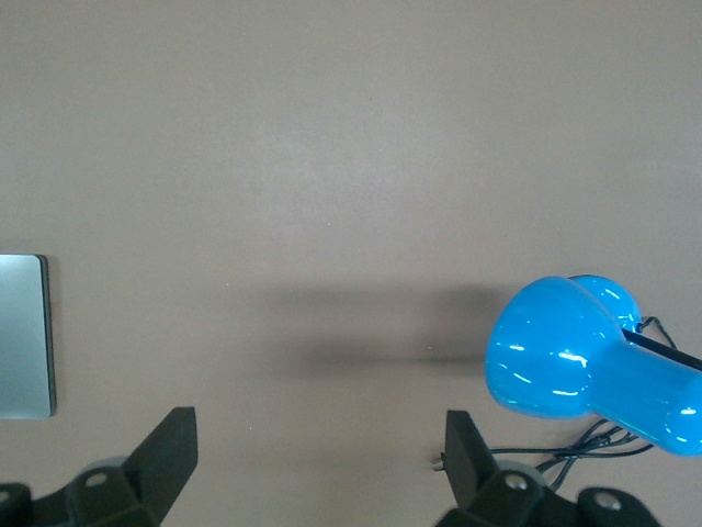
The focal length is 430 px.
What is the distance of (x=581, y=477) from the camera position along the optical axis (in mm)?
567

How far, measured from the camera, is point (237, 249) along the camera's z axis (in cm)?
52.9

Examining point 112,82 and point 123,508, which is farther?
point 112,82

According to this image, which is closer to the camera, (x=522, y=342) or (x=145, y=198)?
(x=522, y=342)

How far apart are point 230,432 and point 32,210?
1.228 feet

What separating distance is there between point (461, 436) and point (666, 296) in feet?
1.820

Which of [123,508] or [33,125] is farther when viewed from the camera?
[33,125]

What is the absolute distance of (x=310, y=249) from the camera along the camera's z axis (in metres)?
0.530

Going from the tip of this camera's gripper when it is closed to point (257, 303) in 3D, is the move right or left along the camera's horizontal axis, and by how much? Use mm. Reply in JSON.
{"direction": "left", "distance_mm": 111}

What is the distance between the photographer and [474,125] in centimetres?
51.6

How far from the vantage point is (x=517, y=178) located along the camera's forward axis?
0.523m

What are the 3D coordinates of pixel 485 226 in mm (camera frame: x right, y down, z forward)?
(164, -48, 529)

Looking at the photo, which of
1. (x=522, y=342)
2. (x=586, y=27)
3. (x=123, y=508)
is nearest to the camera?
(x=123, y=508)

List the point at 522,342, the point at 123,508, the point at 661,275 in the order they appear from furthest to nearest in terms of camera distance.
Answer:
the point at 661,275 → the point at 522,342 → the point at 123,508

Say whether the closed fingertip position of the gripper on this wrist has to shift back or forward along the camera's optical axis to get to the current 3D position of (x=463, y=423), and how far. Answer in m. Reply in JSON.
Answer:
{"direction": "back", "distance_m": 0.029}

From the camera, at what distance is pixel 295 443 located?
1.828 feet

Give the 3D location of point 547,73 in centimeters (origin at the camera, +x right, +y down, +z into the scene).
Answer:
(23.5, -23.3, 51.0)

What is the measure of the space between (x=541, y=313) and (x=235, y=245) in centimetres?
36.6

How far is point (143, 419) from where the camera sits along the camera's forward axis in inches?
21.70

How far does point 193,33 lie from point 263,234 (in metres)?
0.252

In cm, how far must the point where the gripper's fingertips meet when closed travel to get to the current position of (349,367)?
38.9

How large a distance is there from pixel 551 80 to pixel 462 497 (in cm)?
52.7

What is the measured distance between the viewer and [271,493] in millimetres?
564

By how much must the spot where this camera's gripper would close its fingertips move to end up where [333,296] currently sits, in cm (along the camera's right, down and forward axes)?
(-1.4, -2.0, 37.3)

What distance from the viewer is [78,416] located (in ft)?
1.804

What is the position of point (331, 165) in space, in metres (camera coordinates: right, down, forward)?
(-0.027, -0.122, 0.519)

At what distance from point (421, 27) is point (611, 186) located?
0.996 ft
